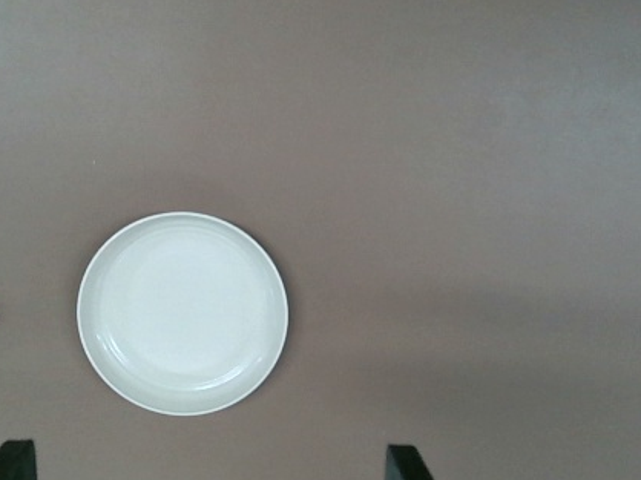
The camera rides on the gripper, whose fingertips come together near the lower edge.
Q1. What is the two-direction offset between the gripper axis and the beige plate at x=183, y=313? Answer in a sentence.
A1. It's 2.2 inches to the left and 2.3 inches down in the gripper's frame.

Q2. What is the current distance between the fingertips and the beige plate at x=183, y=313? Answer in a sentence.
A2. The gap is 16.5 inches.

